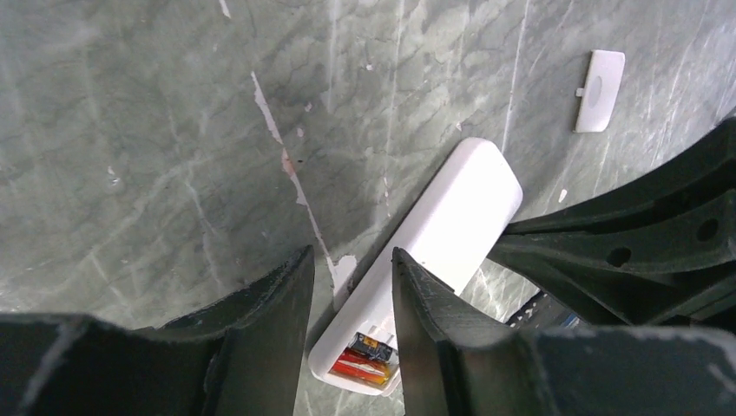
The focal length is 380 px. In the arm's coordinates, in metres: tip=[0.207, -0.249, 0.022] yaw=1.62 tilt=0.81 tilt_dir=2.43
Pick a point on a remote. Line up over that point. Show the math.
Remote: at (451, 225)
Spot straight below the gripper: (335, 243)
Error right in the image ≈ 0.050 m
Error up in the image ≈ 0.004 m
Image right, in the arm's axes = (cos(yaw), sin(yaw)) = (cos(1.62), sin(1.62)) = (-0.049, 0.999)
Image up, in the arm's axes = (-sin(yaw), cos(yaw)) = (-0.999, -0.049)
Move = error right × image right + error up × image up = 0.050 × (-0.049, 0.999) + 0.004 × (-0.999, -0.049) = (-0.006, 0.050) m
New position = tip + move = (0.207, -0.249) + (-0.006, 0.050) = (0.201, -0.199) m
Distance to move = √((-0.006)² + 0.050²) = 0.050 m
Already lined up (within 0.02 m)? 0.050 ≥ 0.02, so no
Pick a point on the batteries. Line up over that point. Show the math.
Batteries: at (371, 356)
Spot straight below the gripper: (335, 243)
Error right in the image ≈ 0.012 m
Error up in the image ≈ -0.058 m
Image right, in the arm's axes = (cos(yaw), sin(yaw)) = (cos(1.62), sin(1.62)) = (-0.049, 0.999)
Image up, in the arm's axes = (-sin(yaw), cos(yaw)) = (-0.999, -0.049)
Move = error right × image right + error up × image up = 0.012 × (-0.049, 0.999) + (-0.058) × (-0.999, -0.049) = (0.057, 0.015) m
New position = tip + move = (0.207, -0.249) + (0.057, 0.015) = (0.264, -0.234) m
Distance to move = √(0.057² + 0.015²) = 0.059 m
Already lined up (within 0.02 m)? 0.059 ≥ 0.02, so no
